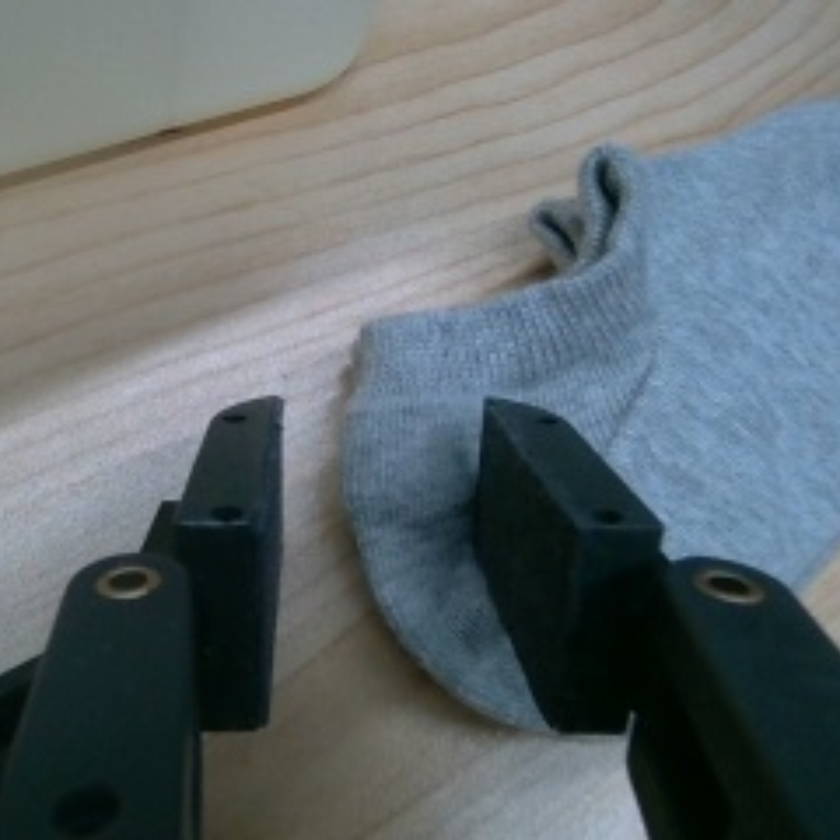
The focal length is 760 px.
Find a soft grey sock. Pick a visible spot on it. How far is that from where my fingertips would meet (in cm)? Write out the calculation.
Where the fingertips would meet: at (374, 461), depth: about 11.2 cm
Soft grey sock: at (764, 330), depth: about 14.2 cm
Forward = object depth - fingertip depth = 14.2 - 11.2 = 3.0 cm
Right of the fingertips: about 7.7 cm
Down from the fingertips: about -2.3 cm
Total distance = sqrt(forward^2 + right^2 + down^2) = sqrt(3.0^2 + 7.7^2 + (-2.3)^2) = 8.6 cm
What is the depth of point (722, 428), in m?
0.123
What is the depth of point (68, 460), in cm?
11.0
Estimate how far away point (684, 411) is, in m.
0.123
